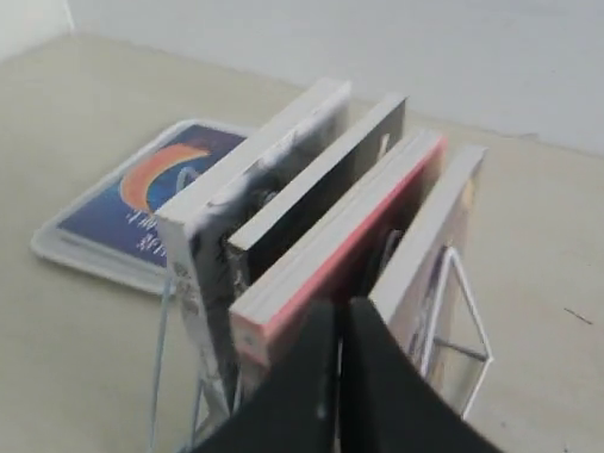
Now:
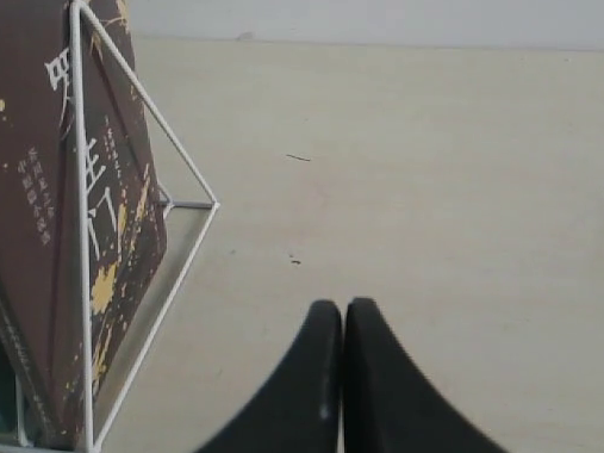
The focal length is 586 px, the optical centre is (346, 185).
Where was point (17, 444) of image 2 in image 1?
out of view
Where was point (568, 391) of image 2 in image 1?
out of view
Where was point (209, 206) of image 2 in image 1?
[483, 358]
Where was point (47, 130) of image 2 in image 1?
hidden
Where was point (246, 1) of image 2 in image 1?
[538, 108]
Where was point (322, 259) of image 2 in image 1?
out of view
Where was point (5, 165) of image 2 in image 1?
hidden
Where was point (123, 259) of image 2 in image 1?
hidden
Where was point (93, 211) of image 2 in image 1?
hidden
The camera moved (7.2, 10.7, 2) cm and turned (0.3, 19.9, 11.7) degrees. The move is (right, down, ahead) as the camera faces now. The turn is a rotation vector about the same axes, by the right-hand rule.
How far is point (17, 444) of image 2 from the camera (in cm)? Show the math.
In image 1: out of view, so can't triangulate
Depth ≈ 28.8 cm
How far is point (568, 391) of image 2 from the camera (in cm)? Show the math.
In image 1: out of view, so can't triangulate
Depth ≈ 30.9 cm
